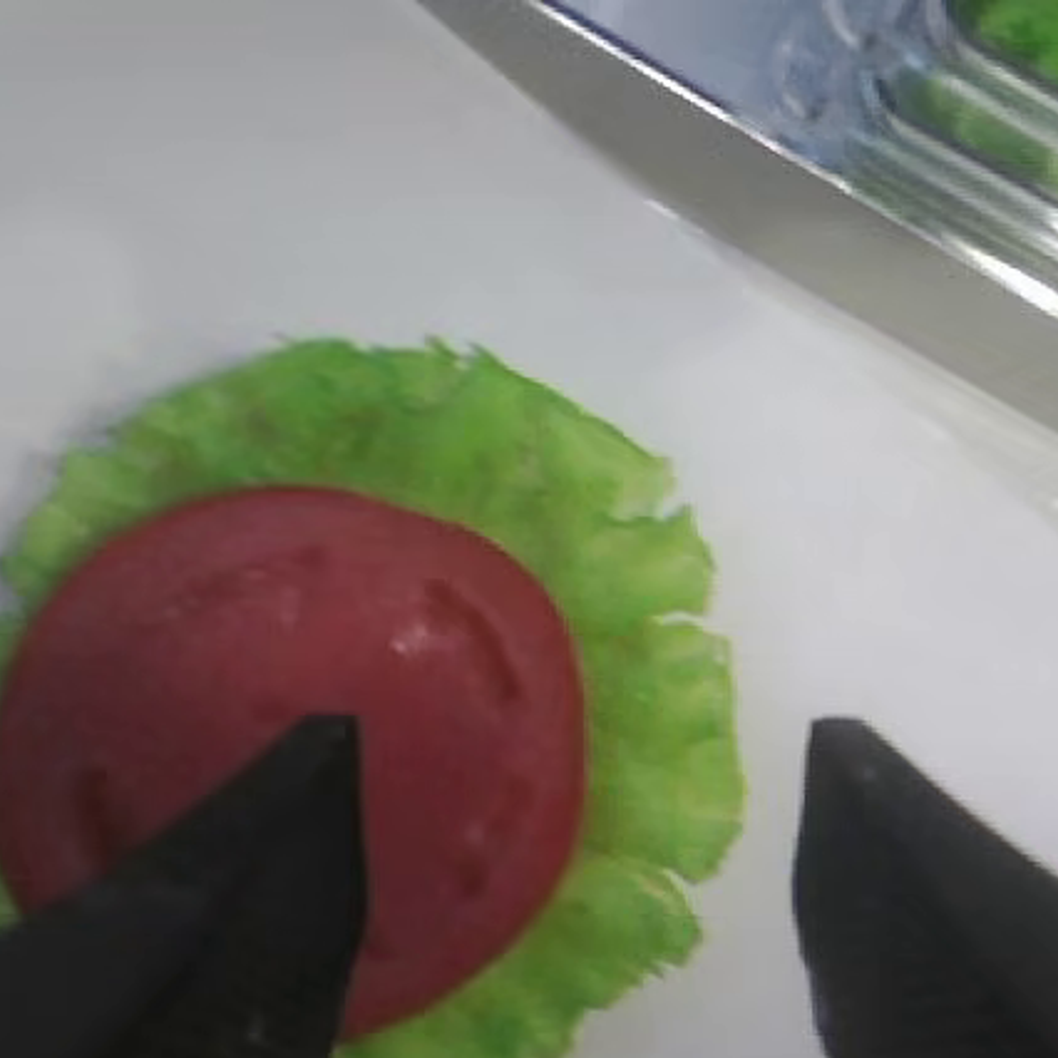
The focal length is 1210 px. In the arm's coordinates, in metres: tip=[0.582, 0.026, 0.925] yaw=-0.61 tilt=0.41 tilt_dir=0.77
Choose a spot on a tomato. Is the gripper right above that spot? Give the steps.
Tomato: at (264, 696)
Spot straight below the gripper: (553, 738)
Offset right in the image ≈ -0.041 m
Offset up in the image ≈ 0.007 m
Image right, in the arm's axes = (cos(yaw), sin(yaw)) = (cos(-0.61), sin(-0.61)) = (0.820, -0.573)
Image up, in the arm's axes = (-sin(yaw), cos(yaw)) = (0.573, 0.820)
Move = offset right * image right + offset up * image up = -0.041 * (0.820, -0.573) + 0.007 * (0.573, 0.820) = (-0.030, 0.029) m
Target = tip + move = (0.582, 0.026) + (-0.030, 0.029) = (0.552, 0.055) m
Length of the move = sqrt((-0.030)^2 + 0.029^2) = 0.042 m
Lined up (within 0.02 m)? 0.042 >= 0.02, so no
